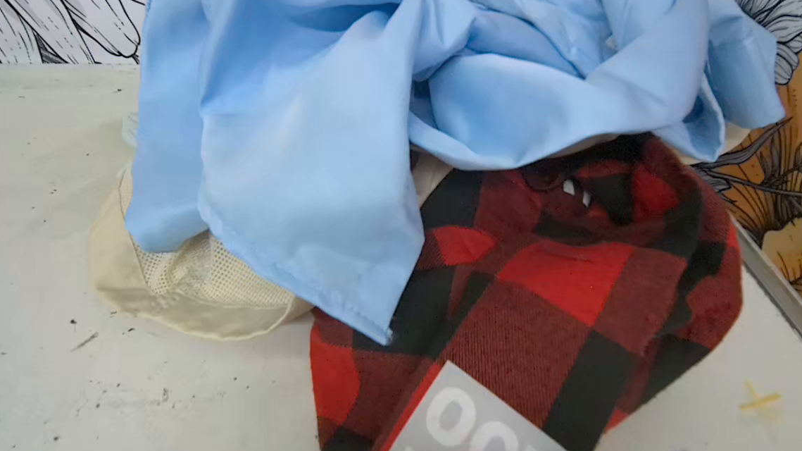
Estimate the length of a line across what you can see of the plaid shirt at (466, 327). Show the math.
Physical size ~ 17.9 cm
Edge pixels: (311, 359), (740, 272)
Size in pixels = sqrt((740 - 311)**2 + (359 - 272)**2) = 438 px
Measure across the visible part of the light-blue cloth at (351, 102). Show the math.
Physical size ~ 31.5 cm
Edge pixels: (137, 151), (743, 14)
Size in pixels = sqrt((743 - 137)**2 + (151 - 14)**2) = 621 px
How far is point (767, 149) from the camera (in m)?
0.357
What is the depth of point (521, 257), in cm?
17.9
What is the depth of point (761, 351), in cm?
24.0
